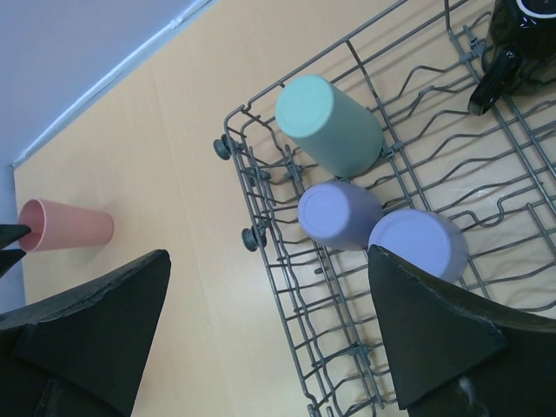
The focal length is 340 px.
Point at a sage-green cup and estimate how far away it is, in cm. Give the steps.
Location: (327, 123)
Edges: (308, 153), (350, 97)
Apparent span = √((350 − 308)² + (153 − 97)²) = 70 px
True span ≈ 6.6 cm
Distance = focal length × true span ÷ apparent span = 340 × 6.6 ÷ 70 = 32.1 cm
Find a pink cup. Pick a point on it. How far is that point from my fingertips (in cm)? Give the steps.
Where the fingertips would meet: pixel (267, 255), depth ≈ 14.9 cm
Pink cup: pixel (61, 226), depth ≈ 54.1 cm
Forward = object depth − fingertip depth = 54.1 − 14.9 = 39.2 cm
Right of the fingertips ≈ -34.3 cm
Down from the fingertips ≈ 0.5 cm
Straight-line distance = √(forward² + right² + down²) = √(39.2² + (-34.3)² + 0.5²) = 52.1 cm
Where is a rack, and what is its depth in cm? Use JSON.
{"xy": [481, 171], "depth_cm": 36.0}
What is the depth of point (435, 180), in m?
0.380
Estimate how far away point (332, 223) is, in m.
0.311
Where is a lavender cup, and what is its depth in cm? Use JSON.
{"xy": [339, 213], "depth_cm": 30.9}
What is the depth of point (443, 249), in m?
0.247
